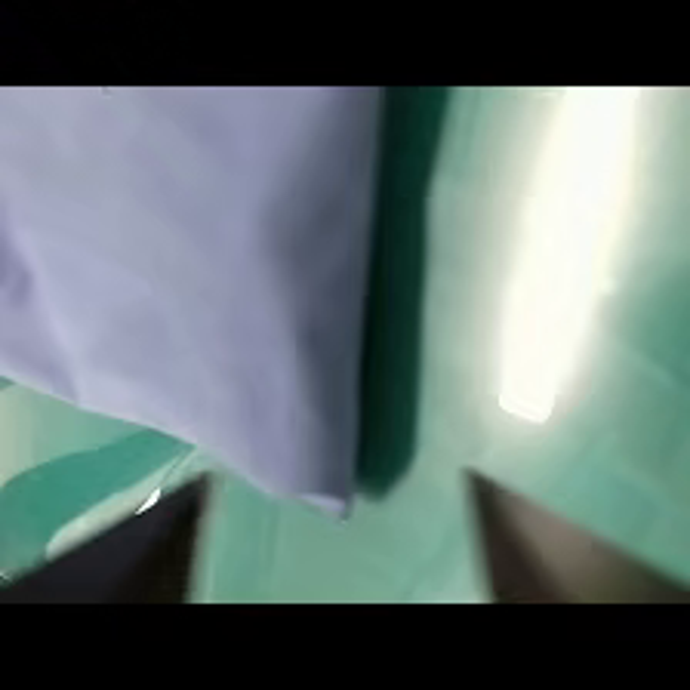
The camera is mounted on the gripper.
<question>Find the depth of point (340, 429). Use inches. Leave out the unit.</question>
<answer>7.9</answer>
<question>What's the distance from my viewpoint to point (500, 540) in inches? Leave out the unit.</question>
<answer>5.8</answer>
<question>Is point (177, 549) farther from the camera than point (72, 562), or is it the other way around?</question>
<answer>point (177, 549)</answer>
<question>Work out how far point (183, 506) is from the camera's viewpoint. Use inches. Leave out the unit.</question>
<answer>5.7</answer>
<question>How far are point (500, 540) and point (494, 528) from each other in inches? Leave out the unit.</question>
<answer>0.2</answer>
<question>What's the depth of point (596, 565) in this frame in inches? Leave out the unit.</question>
<answer>4.6</answer>
